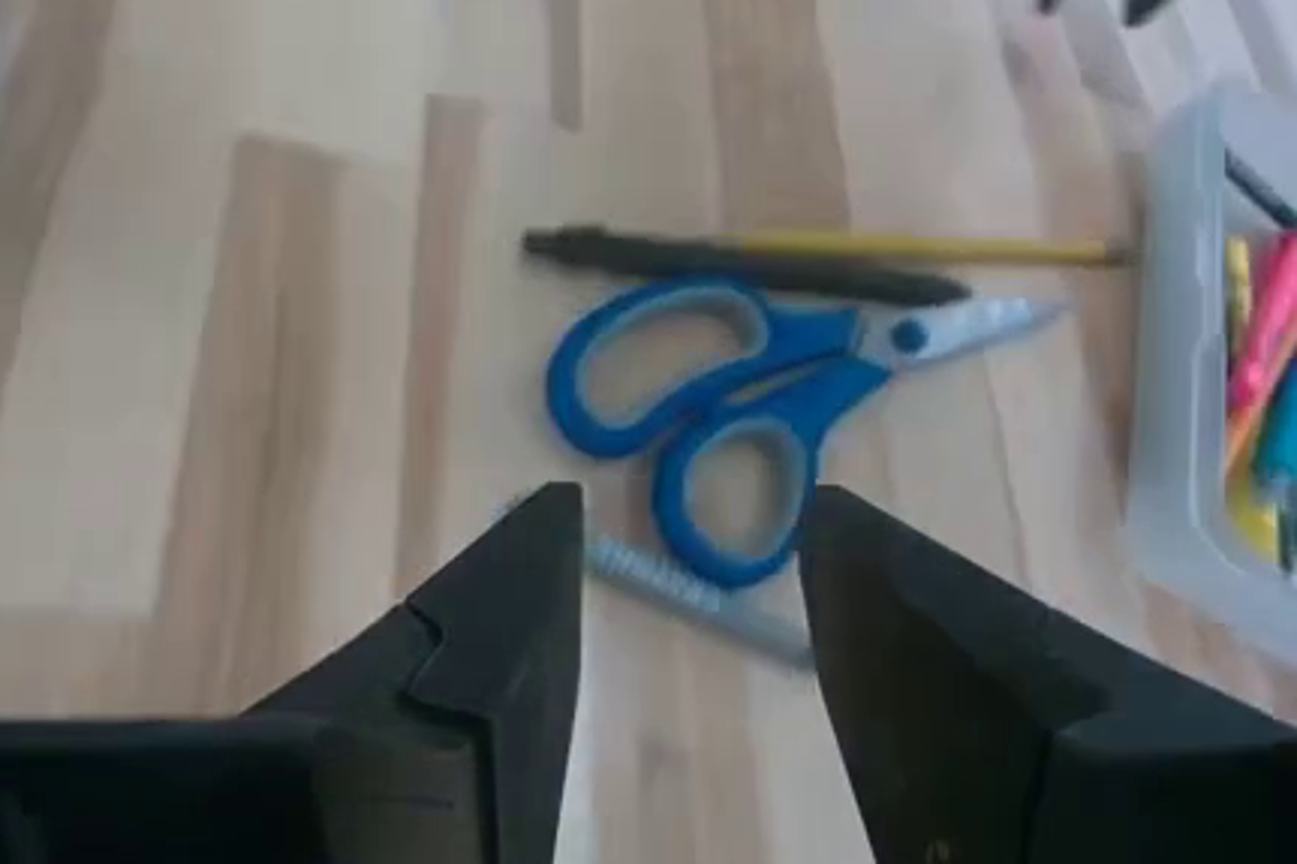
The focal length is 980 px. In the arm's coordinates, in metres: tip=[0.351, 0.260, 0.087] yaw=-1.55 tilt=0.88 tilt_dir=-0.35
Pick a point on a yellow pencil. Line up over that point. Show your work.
Yellow pencil: at (811, 242)
Going straight down, the gripper lands at: (443, 649)
Offset right in the image ≈ 0.102 m
Offset up in the image ≈ 0.122 m
Image right, in the arm's axes = (cos(yaw), sin(yaw)) = (cos(-1.55), sin(-1.55)) = (0.021, -1.000)
Image up, in the arm's axes = (-sin(yaw), cos(yaw)) = (1.000, 0.021)
Move = offset right * image right + offset up * image up = 0.102 * (0.021, -1.000) + 0.122 * (1.000, 0.021) = (0.124, -0.099) m
Target = tip + move = (0.351, 0.260) + (0.124, -0.099) = (0.475, 0.161) m
Length of the move = sqrt(0.124^2 + (-0.099)^2) = 0.159 m
Lined up before moving (within 0.02 m)? 0.159 >= 0.02, so no
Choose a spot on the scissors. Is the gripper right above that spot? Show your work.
Scissors: at (850, 344)
Going straight down, the gripper lands at: (443, 649)
Offset right in the image ≈ 0.106 m
Offset up in the image ≈ 0.086 m
Image right, in the arm's axes = (cos(yaw), sin(yaw)) = (cos(-1.55), sin(-1.55)) = (0.021, -1.000)
Image up, in the arm's axes = (-sin(yaw), cos(yaw)) = (1.000, 0.021)
Move = offset right * image right + offset up * image up = 0.106 * (0.021, -1.000) + 0.086 * (1.000, 0.021) = (0.088, -0.104) m
Target = tip + move = (0.351, 0.260) + (0.088, -0.104) = (0.439, 0.156) m
Length of the move = sqrt(0.088^2 + (-0.104)^2) = 0.136 m
Lined up (within 0.02 m)? 0.136 >= 0.02, so no
